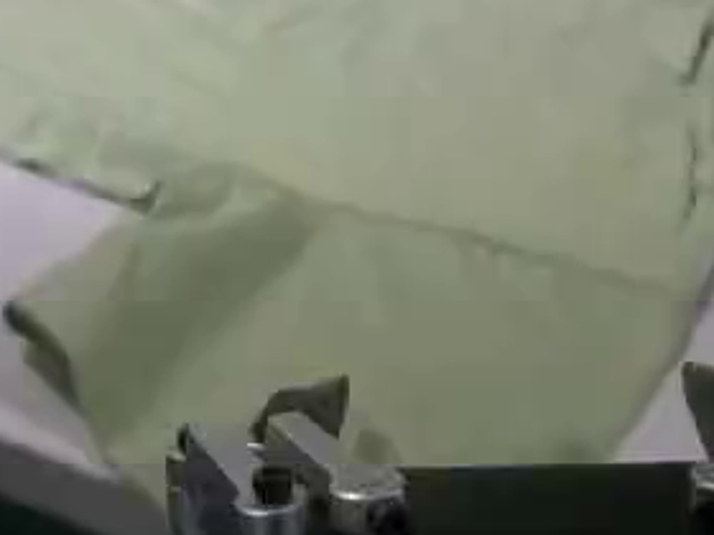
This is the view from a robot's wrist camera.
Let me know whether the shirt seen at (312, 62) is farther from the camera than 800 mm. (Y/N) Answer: N
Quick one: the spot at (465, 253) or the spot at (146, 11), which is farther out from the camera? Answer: the spot at (146, 11)
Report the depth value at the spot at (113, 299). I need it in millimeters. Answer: approx. 265 mm
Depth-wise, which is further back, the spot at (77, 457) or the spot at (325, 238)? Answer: the spot at (325, 238)
